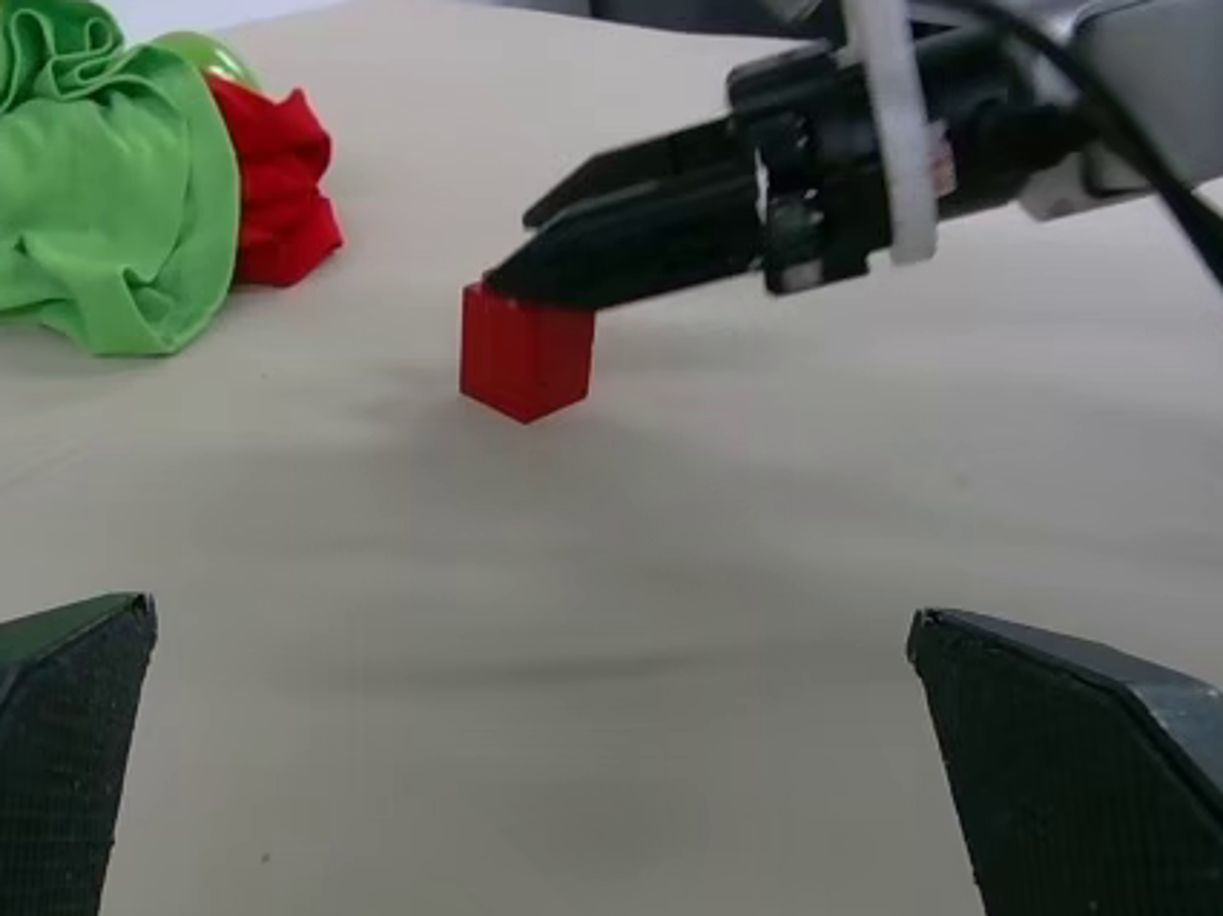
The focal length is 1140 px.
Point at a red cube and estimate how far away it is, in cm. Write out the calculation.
Pixel: (529, 351)
Endpoints: (460, 352), (589, 358)
Span in pixels = √((589 − 460)² + (358 − 352)²) = 129 px
True span ≈ 4.2 cm
Distance = focal length × true span / span in pixels = 1140 × 4.2 / 129 = 37.1 cm
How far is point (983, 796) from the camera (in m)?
0.090
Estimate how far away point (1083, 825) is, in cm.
7.6
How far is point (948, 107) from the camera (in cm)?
27.7
